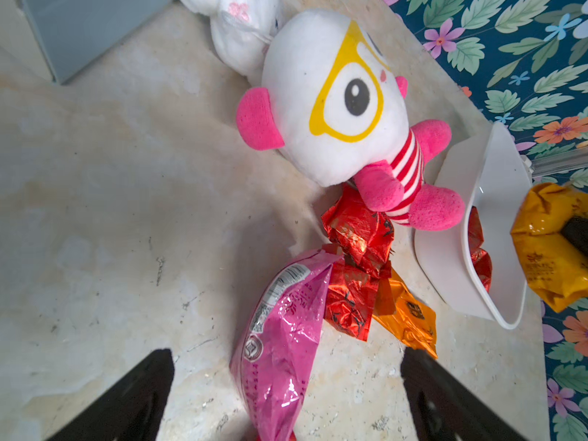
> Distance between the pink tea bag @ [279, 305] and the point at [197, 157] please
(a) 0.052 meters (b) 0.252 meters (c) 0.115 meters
c
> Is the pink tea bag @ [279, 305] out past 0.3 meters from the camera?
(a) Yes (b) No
b
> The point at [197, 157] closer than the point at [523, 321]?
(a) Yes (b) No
a
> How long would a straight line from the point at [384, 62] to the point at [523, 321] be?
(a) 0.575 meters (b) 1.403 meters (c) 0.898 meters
a
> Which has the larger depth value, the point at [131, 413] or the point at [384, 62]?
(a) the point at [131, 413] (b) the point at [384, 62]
b
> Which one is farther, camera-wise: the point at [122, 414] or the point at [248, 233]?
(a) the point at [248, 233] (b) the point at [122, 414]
a
